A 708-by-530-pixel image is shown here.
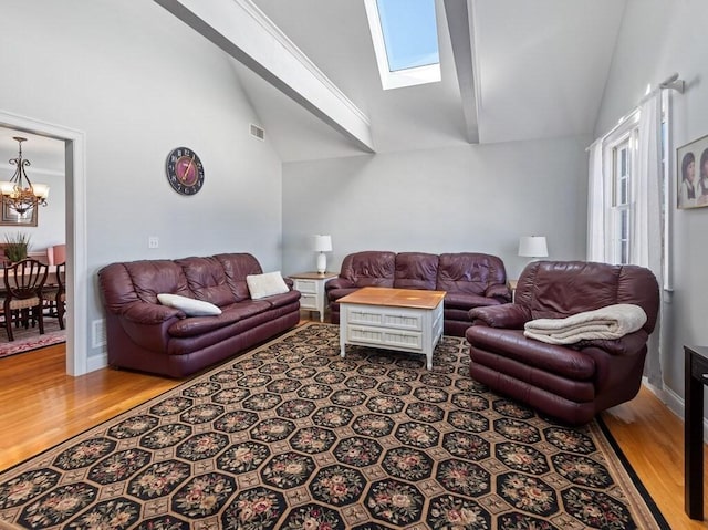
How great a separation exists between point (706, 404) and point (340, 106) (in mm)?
4280

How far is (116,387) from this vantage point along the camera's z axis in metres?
2.84

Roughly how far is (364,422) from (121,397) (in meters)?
1.86

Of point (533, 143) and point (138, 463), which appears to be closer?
point (138, 463)

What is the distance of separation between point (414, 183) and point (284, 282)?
96.6 inches

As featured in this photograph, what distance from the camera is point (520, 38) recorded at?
362cm

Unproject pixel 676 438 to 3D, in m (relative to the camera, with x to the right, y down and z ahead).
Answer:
(1.90, 1.03, 2.09)

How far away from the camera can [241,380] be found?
2.93 m

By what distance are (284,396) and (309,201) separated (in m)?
3.96

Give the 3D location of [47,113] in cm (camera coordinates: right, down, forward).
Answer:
(-243, -120, 280)

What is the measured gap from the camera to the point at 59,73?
289cm

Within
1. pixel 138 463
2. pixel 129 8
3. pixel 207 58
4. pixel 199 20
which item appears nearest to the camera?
pixel 138 463

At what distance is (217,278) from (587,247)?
4.59 m

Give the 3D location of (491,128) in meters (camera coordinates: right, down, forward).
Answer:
(1.85, -1.83, 4.75)

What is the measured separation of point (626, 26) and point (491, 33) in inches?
46.6

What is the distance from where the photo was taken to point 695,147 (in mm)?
2211

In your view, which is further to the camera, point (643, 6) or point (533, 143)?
point (533, 143)

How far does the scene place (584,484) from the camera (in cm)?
170

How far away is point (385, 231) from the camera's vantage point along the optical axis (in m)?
5.57

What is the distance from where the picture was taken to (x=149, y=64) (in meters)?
3.68

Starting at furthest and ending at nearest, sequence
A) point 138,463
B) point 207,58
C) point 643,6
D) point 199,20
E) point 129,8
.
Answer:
point 207,58
point 129,8
point 643,6
point 199,20
point 138,463

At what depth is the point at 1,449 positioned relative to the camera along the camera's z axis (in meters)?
1.97

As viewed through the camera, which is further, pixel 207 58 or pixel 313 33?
pixel 207 58
